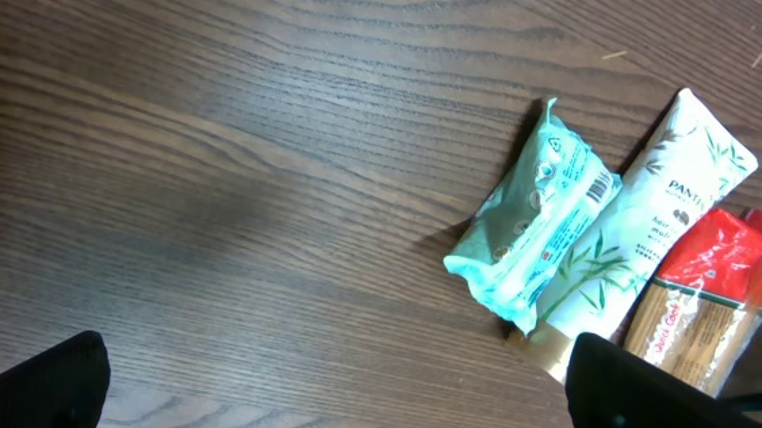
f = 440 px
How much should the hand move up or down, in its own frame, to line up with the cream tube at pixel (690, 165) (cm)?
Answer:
down by 3.4cm
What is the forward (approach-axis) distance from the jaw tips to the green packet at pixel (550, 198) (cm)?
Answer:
16.5cm
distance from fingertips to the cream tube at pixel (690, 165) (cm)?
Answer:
31.4cm
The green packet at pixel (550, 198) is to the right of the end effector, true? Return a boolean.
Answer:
true
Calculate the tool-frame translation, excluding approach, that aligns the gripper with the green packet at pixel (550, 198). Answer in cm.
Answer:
right by 13.1cm, then down by 4.1cm
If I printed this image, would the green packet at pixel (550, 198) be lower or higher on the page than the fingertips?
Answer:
higher
